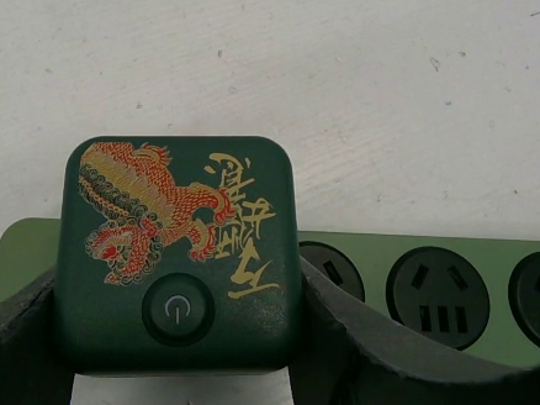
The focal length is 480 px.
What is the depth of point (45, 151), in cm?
20.4
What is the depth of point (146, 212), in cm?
11.3
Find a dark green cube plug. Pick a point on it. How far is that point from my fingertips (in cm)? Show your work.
Where the fingertips would meet: pixel (187, 261), depth ≈ 14.8 cm
Dark green cube plug: pixel (179, 277), depth ≈ 10.6 cm
Forward = object depth - fingertip depth = 10.6 - 14.8 = -4.2 cm
Right of the fingertips ≈ 0.1 cm
Down from the fingertips ≈ -0.3 cm
Straight-line distance = √(forward² + right² + down²) = √((-4.2)² + 0.1² + (-0.3)²) = 4.2 cm
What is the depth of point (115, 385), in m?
0.18
